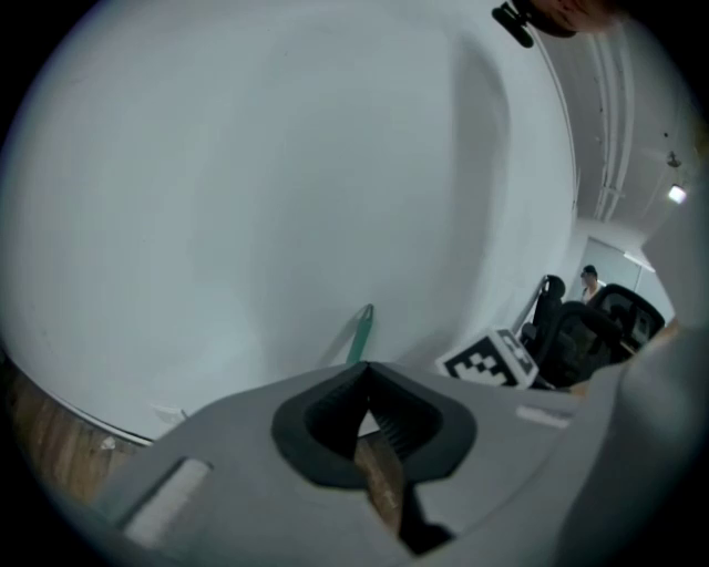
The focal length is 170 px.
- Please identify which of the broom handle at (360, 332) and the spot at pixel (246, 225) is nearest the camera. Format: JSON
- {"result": "spot at pixel (246, 225)"}
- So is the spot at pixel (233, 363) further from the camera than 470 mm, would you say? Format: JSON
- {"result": false}
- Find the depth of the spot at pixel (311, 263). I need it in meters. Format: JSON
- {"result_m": 0.202}
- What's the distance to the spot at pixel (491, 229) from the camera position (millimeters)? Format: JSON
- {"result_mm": 315}
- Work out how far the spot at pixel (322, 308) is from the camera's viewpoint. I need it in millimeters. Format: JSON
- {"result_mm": 235}
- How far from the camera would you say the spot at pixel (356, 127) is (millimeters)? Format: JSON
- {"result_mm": 153}
